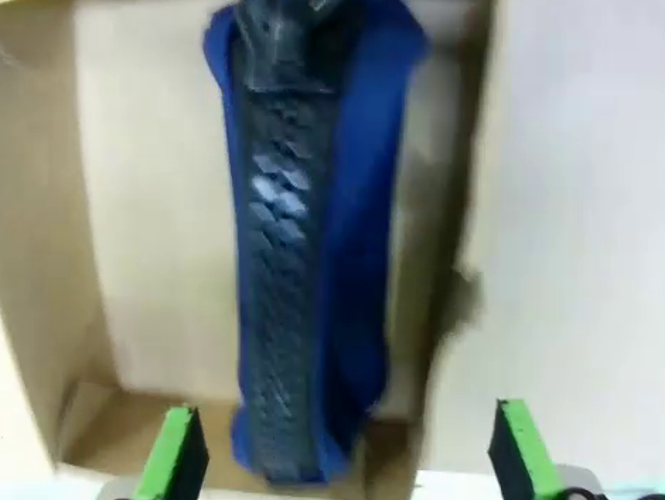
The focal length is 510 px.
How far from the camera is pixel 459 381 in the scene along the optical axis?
277 millimetres

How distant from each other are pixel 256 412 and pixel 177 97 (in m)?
0.148

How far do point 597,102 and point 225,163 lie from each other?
0.179 meters

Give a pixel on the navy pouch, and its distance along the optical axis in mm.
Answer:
(300, 221), 137 mm

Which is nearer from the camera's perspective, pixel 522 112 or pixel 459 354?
pixel 522 112

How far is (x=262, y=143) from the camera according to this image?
0.427ft

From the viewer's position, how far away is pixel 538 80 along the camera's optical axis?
213 millimetres

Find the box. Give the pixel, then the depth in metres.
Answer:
[14, 221], 0.192 metres

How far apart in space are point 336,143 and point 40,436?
20.3 cm

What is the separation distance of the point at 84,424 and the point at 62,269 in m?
0.090

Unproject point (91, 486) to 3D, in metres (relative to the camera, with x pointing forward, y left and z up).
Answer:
(0.223, 0.124, -0.120)

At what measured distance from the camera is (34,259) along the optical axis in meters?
0.209

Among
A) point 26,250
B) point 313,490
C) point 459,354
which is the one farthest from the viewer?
point 459,354

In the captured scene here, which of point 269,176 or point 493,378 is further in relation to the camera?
point 493,378

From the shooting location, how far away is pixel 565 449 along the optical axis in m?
0.290

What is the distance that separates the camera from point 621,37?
20.0 cm

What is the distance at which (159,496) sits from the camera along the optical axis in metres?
0.093

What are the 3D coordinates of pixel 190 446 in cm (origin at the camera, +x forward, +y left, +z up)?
(11.7, 3.5, -4.8)

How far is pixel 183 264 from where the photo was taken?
261 millimetres
